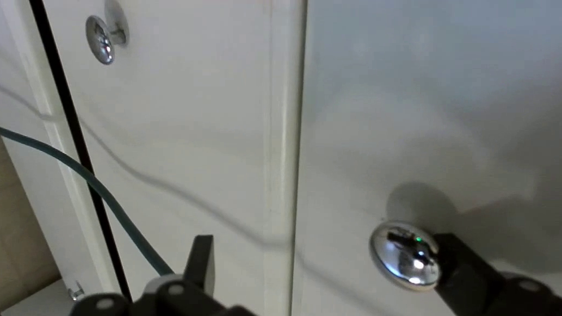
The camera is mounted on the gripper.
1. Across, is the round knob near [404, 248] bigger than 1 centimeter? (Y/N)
Y
